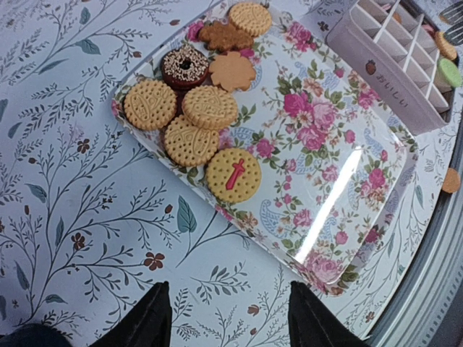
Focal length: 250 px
Direction to move the gripper sideways, away from the floral tray @ 312,124: left.
With the floral tray @ 312,124 as the reference, the round golden cookie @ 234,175 lies to the left in the picture.
